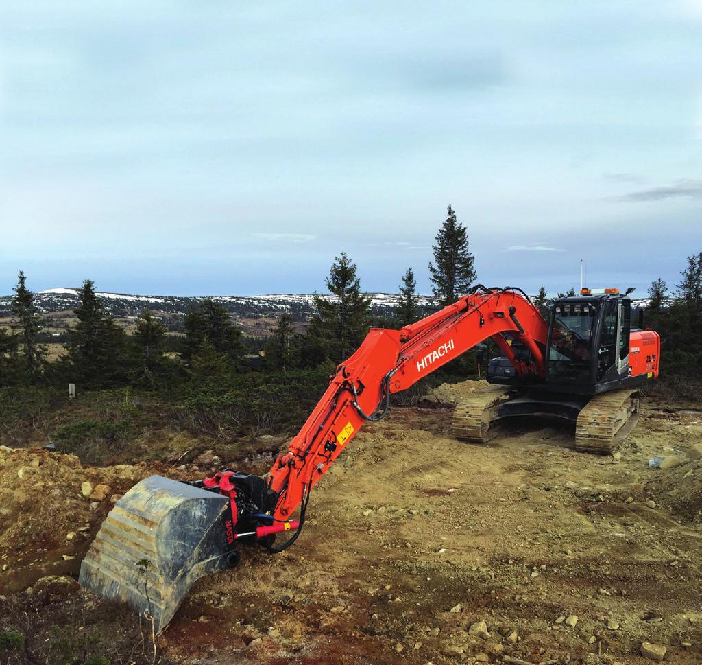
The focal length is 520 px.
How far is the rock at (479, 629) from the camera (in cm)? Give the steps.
Opposite edges: (468, 632), (489, 632)
Actual size ≈ 17.1 cm
Size in the image = 489 − 468 = 21 px
Distance from the camera = focal length × actual size ÷ size in the image = 520 × 17.1 ÷ 21 = 423.4 cm
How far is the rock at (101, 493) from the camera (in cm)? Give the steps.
Opposite edges: (90, 494), (109, 494)
Actual size ≈ 22.3 cm
Size in the image = 109 − 90 = 19 px
Distance from the camera = focal length × actual size ÷ size in the image = 520 × 22.3 ÷ 19 = 610.3 cm
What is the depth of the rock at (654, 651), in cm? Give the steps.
Opposite edges: (639, 648), (665, 655)
Actual size ≈ 20.4 cm
Size in the image = √((665 − 639)² + (655 − 648)²) = 27 px
Distance from the camera = focal length × actual size ÷ size in the image = 520 × 20.4 ÷ 27 = 392.9 cm
